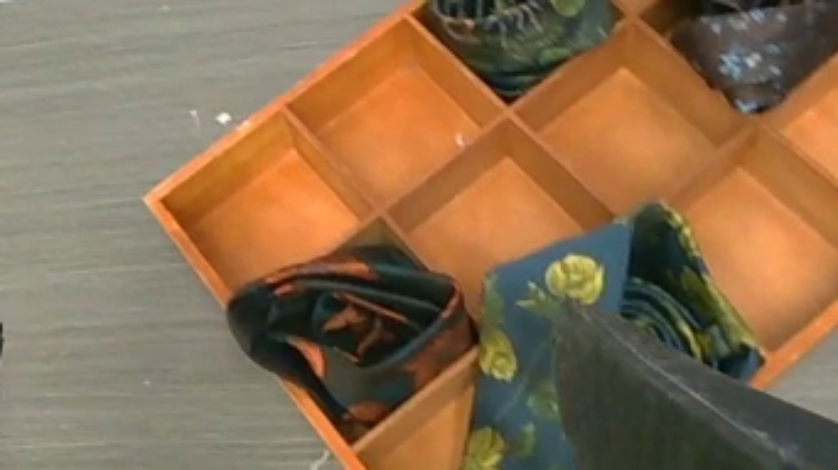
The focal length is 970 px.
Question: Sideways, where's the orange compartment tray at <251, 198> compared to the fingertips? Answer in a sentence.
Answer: The side offset from the fingertips to the orange compartment tray at <251, 198> works out to 1.6 cm to the left.

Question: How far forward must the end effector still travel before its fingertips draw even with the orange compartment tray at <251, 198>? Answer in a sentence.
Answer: The gripper's remaining advance to be level with the orange compartment tray at <251, 198> is 26.9 cm.

